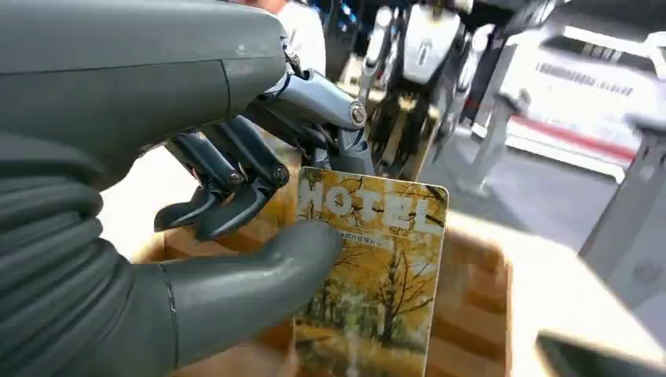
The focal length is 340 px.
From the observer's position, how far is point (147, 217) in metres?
0.367

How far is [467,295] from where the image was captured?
0.193 meters

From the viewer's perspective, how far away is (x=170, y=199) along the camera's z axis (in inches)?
16.34

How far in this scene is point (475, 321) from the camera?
0.601ft

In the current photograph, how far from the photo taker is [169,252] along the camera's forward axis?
0.633 ft

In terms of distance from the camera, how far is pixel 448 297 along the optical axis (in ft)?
0.627

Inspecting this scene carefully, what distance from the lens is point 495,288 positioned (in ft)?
0.644

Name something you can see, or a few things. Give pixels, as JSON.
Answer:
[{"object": "card", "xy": [369, 268]}]

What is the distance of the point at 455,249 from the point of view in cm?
18.4
